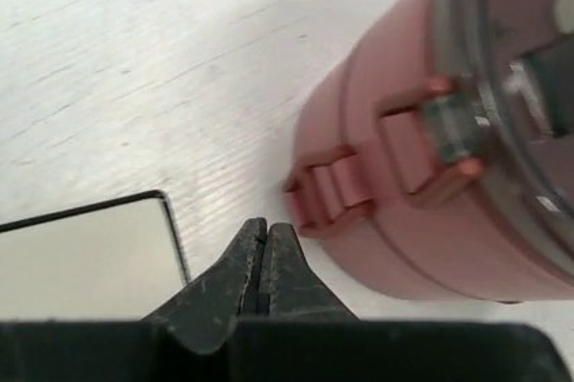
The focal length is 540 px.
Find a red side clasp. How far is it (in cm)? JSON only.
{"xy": [325, 188], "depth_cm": 22.1}
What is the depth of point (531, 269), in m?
0.159
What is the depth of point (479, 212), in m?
0.154
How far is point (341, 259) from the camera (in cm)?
27.1
